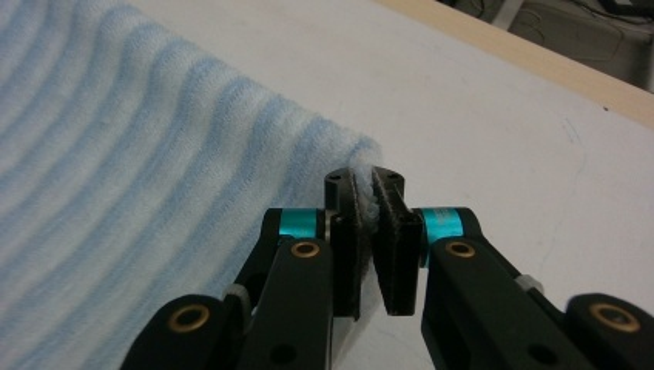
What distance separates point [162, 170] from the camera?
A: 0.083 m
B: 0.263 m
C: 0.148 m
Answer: C: 0.148 m
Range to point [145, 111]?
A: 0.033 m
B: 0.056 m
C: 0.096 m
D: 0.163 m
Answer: D: 0.163 m
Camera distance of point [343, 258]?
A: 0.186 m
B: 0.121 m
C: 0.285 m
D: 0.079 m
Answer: D: 0.079 m
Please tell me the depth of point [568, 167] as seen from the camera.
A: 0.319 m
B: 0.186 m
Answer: B: 0.186 m
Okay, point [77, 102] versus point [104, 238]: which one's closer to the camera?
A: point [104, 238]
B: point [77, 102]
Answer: A: point [104, 238]
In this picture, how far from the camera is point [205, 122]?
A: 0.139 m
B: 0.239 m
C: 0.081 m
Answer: A: 0.139 m
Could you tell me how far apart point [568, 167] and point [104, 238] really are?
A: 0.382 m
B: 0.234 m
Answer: B: 0.234 m
